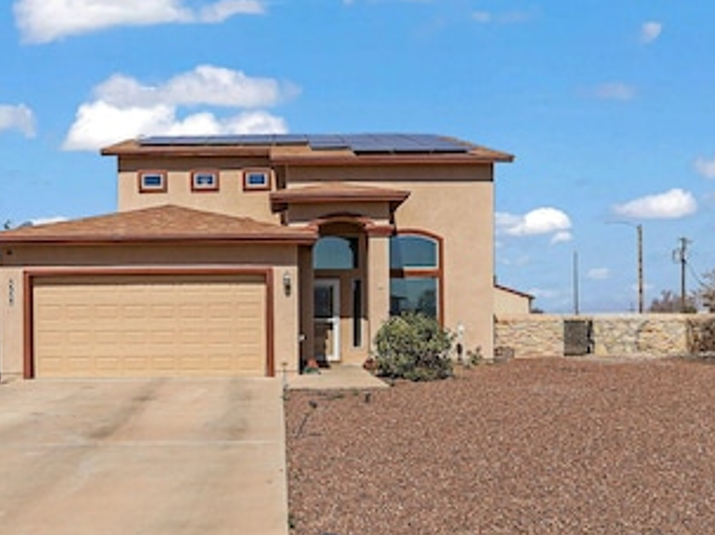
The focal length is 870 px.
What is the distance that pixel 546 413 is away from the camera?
12825 millimetres

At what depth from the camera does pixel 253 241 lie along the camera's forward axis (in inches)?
723

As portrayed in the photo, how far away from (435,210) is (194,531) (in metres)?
17.1

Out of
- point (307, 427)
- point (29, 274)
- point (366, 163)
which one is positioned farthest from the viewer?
point (366, 163)

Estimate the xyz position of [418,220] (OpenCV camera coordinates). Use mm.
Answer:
(1578, -1223, 23403)

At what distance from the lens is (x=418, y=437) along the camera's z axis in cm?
1104

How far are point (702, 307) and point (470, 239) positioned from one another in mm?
9866

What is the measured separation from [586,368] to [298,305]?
687 cm

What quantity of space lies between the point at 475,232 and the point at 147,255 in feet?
30.5

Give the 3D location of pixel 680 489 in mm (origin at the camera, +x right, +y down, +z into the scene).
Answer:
(3006, 2086, 8353)

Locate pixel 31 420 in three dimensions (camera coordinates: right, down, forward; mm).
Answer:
(-4892, 2302, 12635)

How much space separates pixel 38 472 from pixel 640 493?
20.3ft

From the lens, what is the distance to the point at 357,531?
7.04 meters

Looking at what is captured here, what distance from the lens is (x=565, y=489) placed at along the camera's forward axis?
8323mm

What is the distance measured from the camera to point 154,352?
714 inches

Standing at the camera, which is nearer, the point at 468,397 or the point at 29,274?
the point at 468,397

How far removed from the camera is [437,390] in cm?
1599

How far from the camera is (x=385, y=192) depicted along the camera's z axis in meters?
21.2

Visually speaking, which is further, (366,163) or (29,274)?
(366,163)

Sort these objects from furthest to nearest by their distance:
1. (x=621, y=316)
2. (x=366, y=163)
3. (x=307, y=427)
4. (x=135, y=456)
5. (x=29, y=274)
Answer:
(x=621, y=316), (x=366, y=163), (x=29, y=274), (x=307, y=427), (x=135, y=456)

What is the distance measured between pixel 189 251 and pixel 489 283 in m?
8.95

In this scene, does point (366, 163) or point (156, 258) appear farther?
point (366, 163)

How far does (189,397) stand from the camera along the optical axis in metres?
15.0
